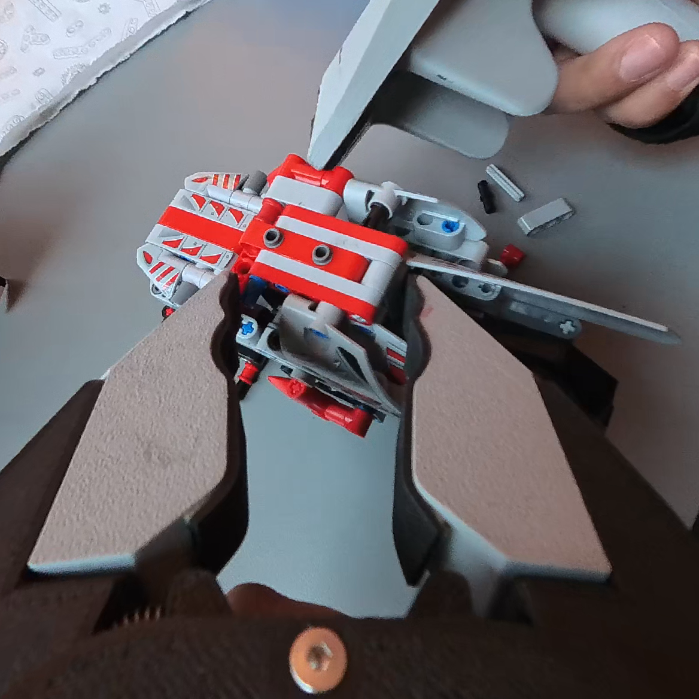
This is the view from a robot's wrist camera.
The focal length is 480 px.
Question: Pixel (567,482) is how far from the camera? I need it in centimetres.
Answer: 7.6 centimetres

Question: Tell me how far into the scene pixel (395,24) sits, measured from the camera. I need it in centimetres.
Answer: 12.6 centimetres

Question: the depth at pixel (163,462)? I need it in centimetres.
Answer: 7.6 centimetres

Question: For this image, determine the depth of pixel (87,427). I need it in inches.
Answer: 3.2 inches

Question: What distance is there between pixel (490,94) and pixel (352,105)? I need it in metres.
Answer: 0.041 metres

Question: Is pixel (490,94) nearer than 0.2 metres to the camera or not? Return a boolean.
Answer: true

